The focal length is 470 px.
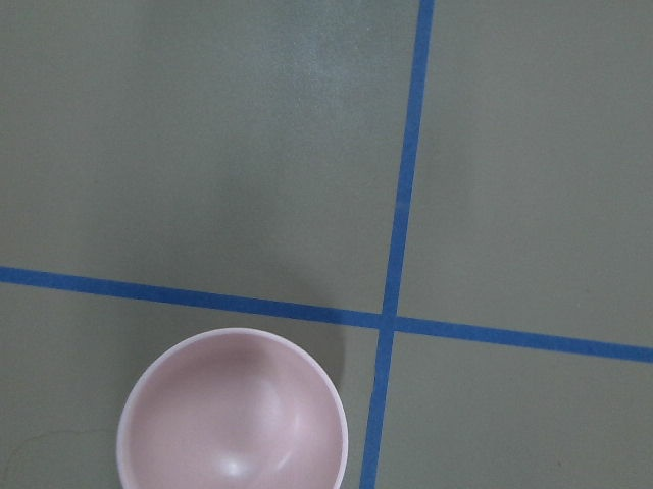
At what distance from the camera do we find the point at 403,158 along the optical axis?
0.323m

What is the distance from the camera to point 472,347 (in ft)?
1.050

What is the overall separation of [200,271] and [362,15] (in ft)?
0.680

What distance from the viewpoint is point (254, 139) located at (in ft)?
1.042

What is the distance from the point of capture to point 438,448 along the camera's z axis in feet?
1.037

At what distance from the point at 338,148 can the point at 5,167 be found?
0.219m

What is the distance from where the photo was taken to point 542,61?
330 mm

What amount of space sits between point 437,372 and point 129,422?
19.2 cm

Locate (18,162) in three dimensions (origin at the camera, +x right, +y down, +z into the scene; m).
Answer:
(-0.202, -0.053, 0.308)

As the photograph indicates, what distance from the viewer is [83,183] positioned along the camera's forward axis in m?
0.310

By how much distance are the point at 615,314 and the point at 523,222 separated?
0.091m

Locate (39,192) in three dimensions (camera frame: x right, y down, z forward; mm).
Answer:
(-188, -33, 308)

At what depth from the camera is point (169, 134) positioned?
31.4 centimetres

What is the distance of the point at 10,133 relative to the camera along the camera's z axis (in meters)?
0.308

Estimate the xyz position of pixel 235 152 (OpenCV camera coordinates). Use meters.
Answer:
(-0.062, -0.061, 0.316)

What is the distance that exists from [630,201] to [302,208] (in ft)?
0.755

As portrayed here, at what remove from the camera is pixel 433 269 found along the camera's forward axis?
1.052ft

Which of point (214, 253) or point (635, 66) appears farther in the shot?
point (635, 66)

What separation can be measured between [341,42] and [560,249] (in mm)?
208
